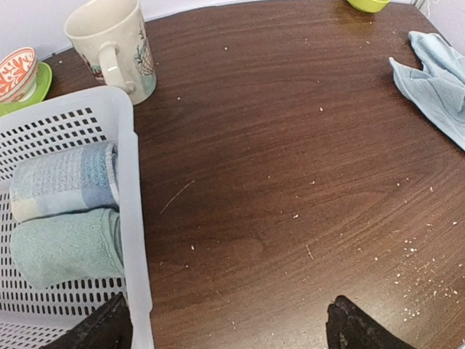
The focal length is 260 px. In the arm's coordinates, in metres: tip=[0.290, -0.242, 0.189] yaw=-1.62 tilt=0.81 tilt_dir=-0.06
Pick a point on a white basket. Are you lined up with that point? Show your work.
White basket: at (34, 319)
Going straight down, the gripper lands at: (226, 293)
Gap right in the image: about -0.237 m
Gap up in the image: about -0.062 m
Image right, in the arm's axes = (cos(yaw), sin(yaw)) = (cos(-1.62), sin(-1.62)) = (-0.049, -0.999)
Image up, in the arm's axes = (-sin(yaw), cos(yaw)) = (0.999, -0.049)
Move = gap right * image right + gap up * image up = -0.237 * (-0.049, -0.999) + (-0.062) * (0.999, -0.049) = (-0.050, 0.240) m
Goal = tip + move = (0.290, -0.242) + (-0.050, 0.240) = (0.240, -0.002) m
Distance to move = sqrt((-0.050)^2 + 0.240^2) = 0.245 m
Lined up (within 0.02 m)? 0.245 >= 0.02, so no
